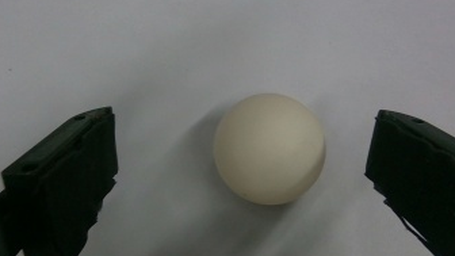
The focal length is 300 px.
Operator: Across, is the ball bigger than 0.7 in? Write 1 for yes and 0 for no.
Robot: 1
Operator: Give me the depth of the ball. (Unit: inches) Leave out the unit.
Robot: 3.6
